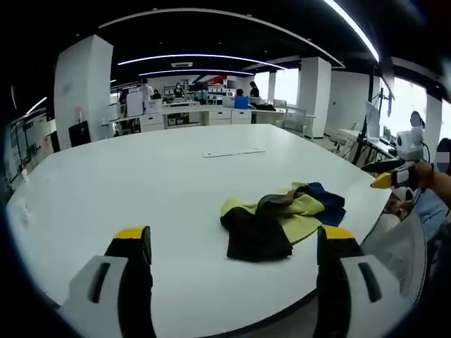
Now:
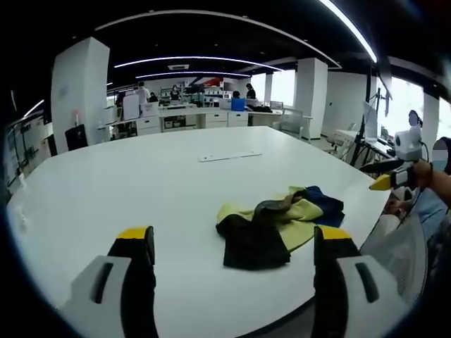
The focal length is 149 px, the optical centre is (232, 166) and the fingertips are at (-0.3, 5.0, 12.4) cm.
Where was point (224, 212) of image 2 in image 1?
[228, 205]
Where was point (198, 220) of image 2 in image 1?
[202, 214]
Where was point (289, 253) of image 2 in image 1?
[291, 245]
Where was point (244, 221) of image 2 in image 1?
[247, 214]
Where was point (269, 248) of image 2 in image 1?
[272, 241]
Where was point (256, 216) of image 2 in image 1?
[259, 210]
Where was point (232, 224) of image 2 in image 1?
[236, 217]
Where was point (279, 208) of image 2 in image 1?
[282, 202]
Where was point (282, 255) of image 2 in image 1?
[285, 247]
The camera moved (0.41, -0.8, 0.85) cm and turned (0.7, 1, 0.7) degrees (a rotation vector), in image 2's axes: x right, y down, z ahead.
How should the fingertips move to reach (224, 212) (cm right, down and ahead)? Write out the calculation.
Match in image 1: (228, 205)
Lens distortion: small
With the camera's turn undone = (228, 205) rotated by (-0.7, -1, -0.7) degrees = (226, 207)
Disparity in y = 207 - 212 = -5 px, too small to triangulate
Estimated depth ≈ 33.0 cm
Right of the camera ≈ -1.7 cm
Down from the camera ≈ 10.5 cm
Offset = (right, down, depth) - fingertips = (-1.7, 10.5, 33.0) - (-0.3, 5.0, 12.4) = (-1.4, 5.5, 20.6) cm
Between the fingers? no
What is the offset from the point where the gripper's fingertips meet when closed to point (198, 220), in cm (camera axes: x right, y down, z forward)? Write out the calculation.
Match in image 1: (202, 214)
Lens distortion: small
With the camera's turn undone = (202, 214) rotated by (-0.7, -1, -0.7) degrees = (200, 217)
Disparity in y = 217 - 220 = -3 px, too small to triangulate
Estimated depth ≈ 32.1 cm
Right of the camera ≈ -7.8 cm
Down from the camera ≈ 12.5 cm
Offset = (right, down, depth) - fingertips = (-7.8, 12.5, 32.1) - (-0.3, 5.0, 12.4) = (-7.5, 7.5, 19.7) cm
Between the fingers? no
